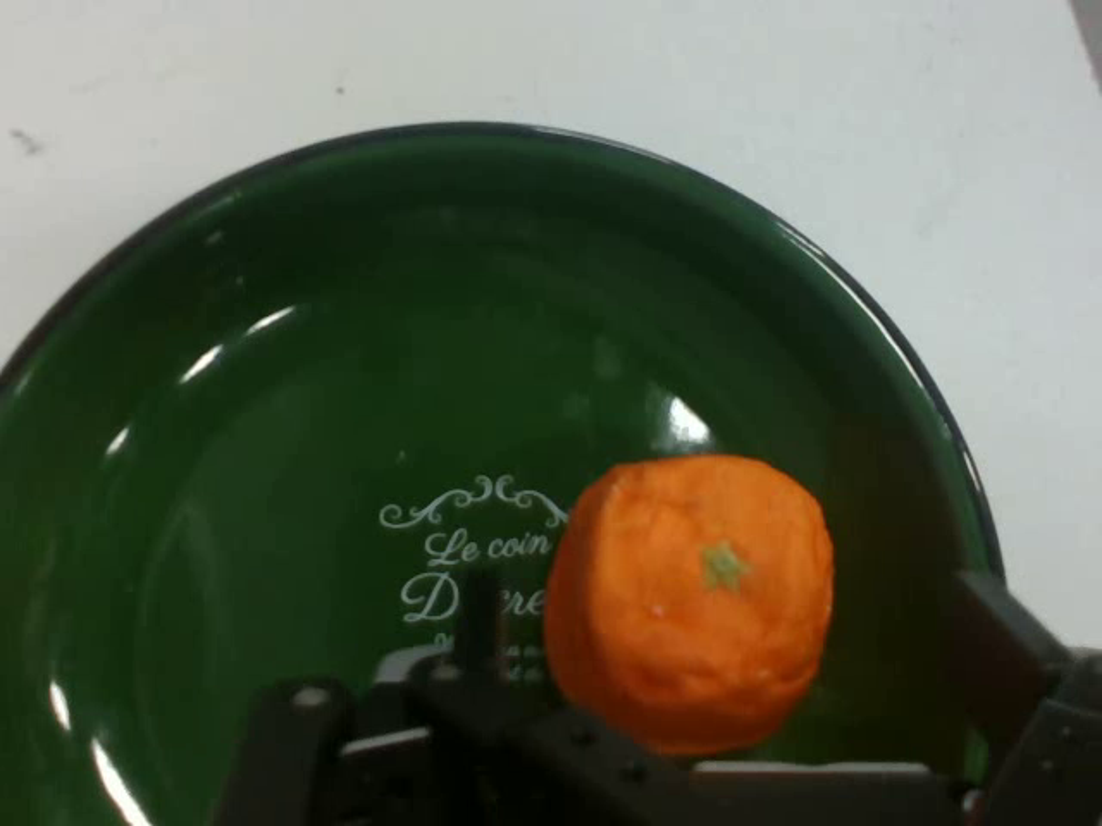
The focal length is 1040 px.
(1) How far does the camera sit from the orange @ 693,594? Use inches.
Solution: 7.6 in.
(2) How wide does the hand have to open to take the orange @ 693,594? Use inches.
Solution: 2.4 in.
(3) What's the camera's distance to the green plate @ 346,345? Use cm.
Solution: 26.1 cm.
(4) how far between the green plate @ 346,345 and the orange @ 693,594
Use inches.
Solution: 4.5 in.
